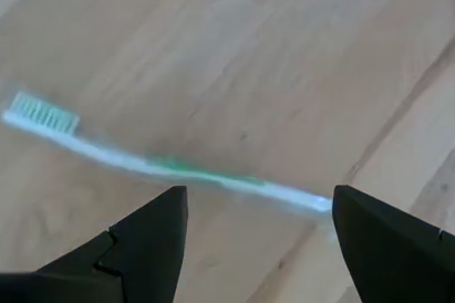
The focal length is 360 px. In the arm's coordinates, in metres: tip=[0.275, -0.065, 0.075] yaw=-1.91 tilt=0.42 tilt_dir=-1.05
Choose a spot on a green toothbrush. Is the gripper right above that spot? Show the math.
Green toothbrush: at (162, 167)
Where the gripper would land: (198, 165)
Gap right in the picture ≈ -0.020 m
Gap up in the picture ≈ -0.001 m
Picture right, in the arm's axes = (cos(yaw), sin(yaw)) = (cos(-1.91), sin(-1.91)) = (-0.333, -0.943)
Picture up, in the arm's axes = (-sin(yaw), cos(yaw)) = (0.943, -0.333)
Move = gap right · picture right + gap up · picture up = -0.020 · (-0.333, -0.943) + (-0.001) · (0.943, -0.333) = (0.006, 0.019) m
Goal = tip + move = (0.275, -0.065) + (0.006, 0.019) = (0.281, -0.046) m
Distance to move = √(0.006² + 0.019²) = 0.01992 m
Lined up (within 0.02 m)? 0.01992 < 0.02, so yes
